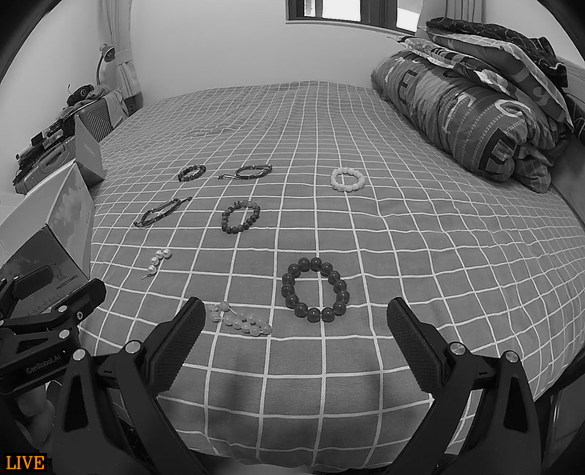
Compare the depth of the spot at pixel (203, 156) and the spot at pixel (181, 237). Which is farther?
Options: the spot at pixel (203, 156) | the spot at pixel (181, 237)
the spot at pixel (203, 156)
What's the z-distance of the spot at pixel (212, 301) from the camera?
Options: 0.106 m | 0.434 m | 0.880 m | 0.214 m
0.214 m
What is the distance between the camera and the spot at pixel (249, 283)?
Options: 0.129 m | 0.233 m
0.233 m
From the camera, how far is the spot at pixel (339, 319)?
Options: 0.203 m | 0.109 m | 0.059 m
0.203 m
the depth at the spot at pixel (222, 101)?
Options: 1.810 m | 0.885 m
0.885 m
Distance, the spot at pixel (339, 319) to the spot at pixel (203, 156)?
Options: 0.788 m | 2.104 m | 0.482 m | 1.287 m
0.482 m
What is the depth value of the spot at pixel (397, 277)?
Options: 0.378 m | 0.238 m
0.238 m
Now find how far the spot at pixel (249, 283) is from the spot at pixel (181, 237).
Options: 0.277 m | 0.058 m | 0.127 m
0.127 m
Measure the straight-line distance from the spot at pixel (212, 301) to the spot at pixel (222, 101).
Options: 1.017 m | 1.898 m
1.017 m
